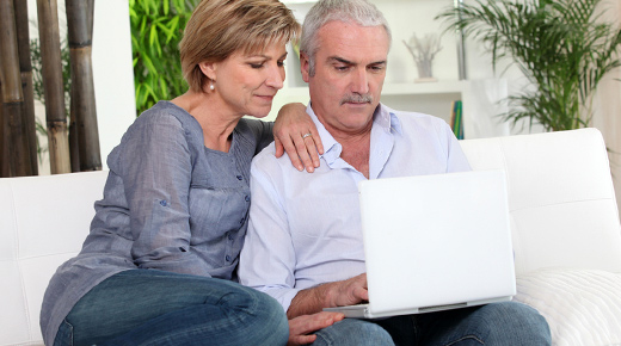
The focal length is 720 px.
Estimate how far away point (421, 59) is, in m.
4.906
